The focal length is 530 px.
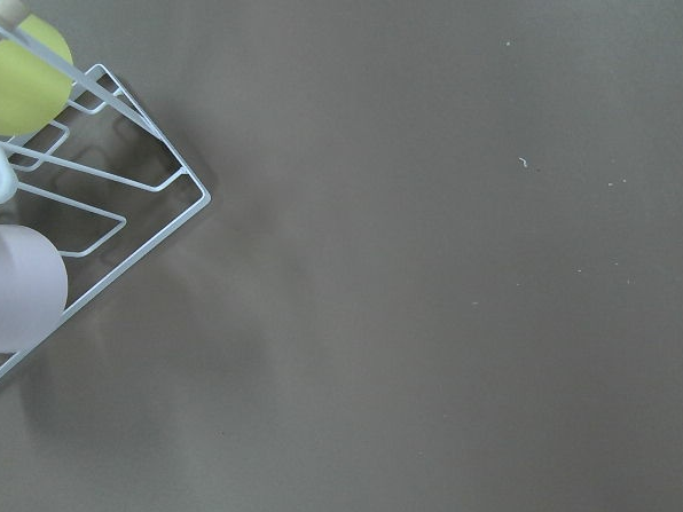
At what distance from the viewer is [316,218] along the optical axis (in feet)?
1.274

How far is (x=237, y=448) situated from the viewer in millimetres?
381

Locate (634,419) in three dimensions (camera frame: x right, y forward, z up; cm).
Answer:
(19.9, 36.4, -11.2)

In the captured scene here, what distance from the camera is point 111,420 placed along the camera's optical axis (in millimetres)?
389

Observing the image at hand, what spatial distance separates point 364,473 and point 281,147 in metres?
0.242

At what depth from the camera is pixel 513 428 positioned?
0.369 m

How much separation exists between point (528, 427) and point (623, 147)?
20.7 cm

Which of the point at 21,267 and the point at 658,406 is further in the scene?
the point at 658,406

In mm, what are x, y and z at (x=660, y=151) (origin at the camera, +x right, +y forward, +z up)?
(223, 374, 73)

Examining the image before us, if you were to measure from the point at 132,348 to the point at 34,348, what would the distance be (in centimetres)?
7.6

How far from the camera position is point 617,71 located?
1.247ft

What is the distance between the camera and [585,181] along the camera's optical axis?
0.377 meters

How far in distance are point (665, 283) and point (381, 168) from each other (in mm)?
211

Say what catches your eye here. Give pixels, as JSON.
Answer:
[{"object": "wire cup rack", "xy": [81, 211]}]

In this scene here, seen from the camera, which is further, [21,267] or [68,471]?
[68,471]

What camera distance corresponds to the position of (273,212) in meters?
0.391

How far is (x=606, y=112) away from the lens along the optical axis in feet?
1.243
